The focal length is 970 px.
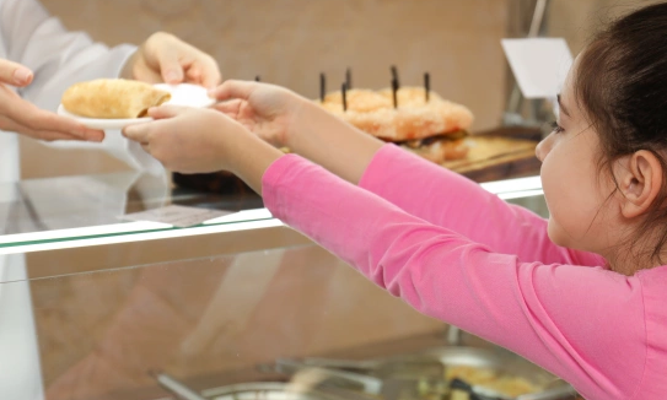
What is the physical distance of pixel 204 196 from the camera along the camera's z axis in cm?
108

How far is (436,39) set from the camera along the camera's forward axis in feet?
6.07

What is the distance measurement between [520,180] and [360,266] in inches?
13.0

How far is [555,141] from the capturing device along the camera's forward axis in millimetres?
923

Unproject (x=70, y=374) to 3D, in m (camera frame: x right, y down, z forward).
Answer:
(-0.35, 0.23, 1.29)

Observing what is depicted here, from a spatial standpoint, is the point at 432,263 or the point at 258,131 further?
the point at 258,131

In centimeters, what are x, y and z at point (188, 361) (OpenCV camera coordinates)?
(-21, 24, 143)

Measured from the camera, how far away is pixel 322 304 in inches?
58.3

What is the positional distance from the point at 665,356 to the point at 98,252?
0.53m

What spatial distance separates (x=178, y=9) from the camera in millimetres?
1981

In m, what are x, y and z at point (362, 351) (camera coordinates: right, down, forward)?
(0.05, 0.25, 1.61)

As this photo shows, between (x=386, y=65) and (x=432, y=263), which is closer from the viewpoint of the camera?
(x=432, y=263)

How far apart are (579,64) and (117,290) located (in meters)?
0.61

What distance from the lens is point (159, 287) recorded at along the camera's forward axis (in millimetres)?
1207

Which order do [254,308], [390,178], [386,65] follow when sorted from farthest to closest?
[386,65]
[254,308]
[390,178]

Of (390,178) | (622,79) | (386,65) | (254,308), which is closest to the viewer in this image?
(622,79)

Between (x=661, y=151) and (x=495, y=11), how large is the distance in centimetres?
99

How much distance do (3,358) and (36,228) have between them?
36 centimetres

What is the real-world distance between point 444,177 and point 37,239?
0.46 metres

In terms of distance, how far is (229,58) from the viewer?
1.59 meters

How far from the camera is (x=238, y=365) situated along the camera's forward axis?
4.81 ft

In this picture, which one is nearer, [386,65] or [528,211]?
[528,211]

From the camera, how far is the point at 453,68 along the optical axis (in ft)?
5.67
